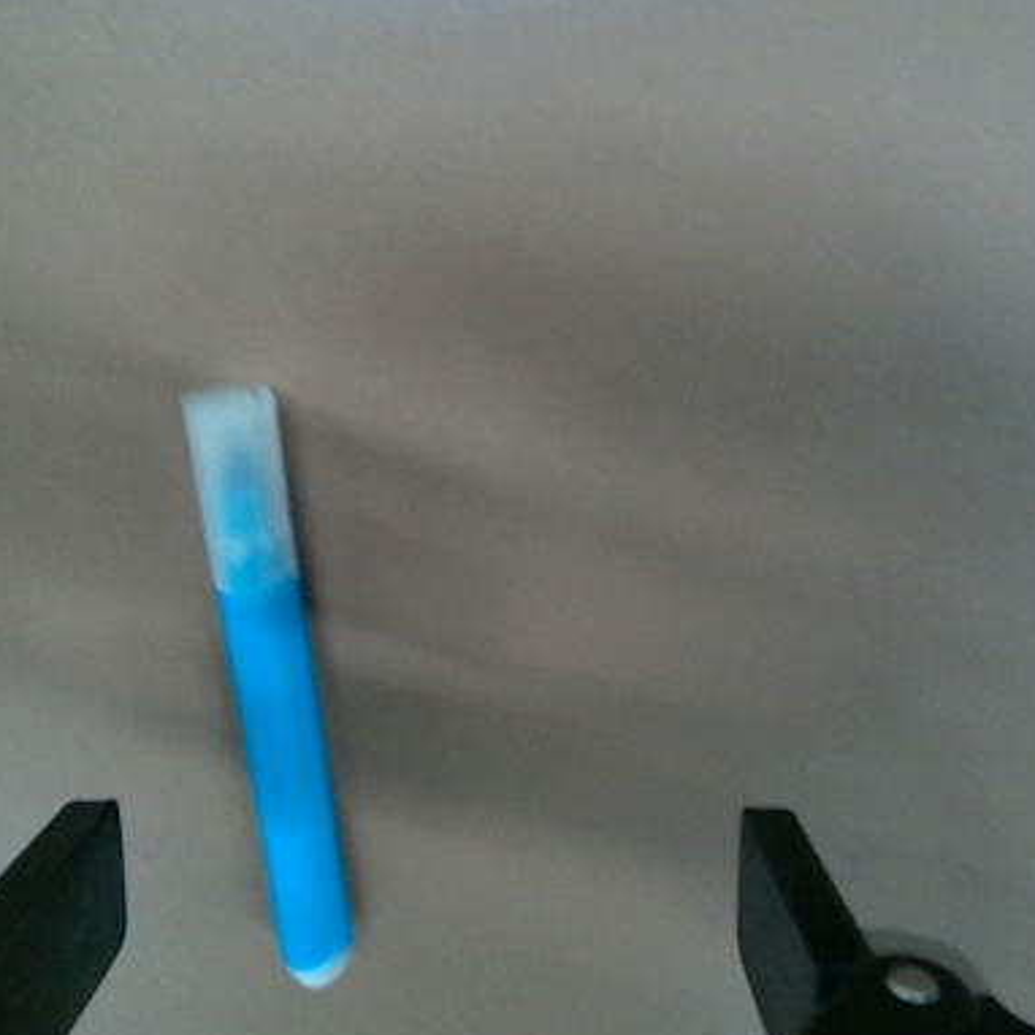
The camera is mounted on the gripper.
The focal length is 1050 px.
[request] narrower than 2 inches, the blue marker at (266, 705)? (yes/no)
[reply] Yes.
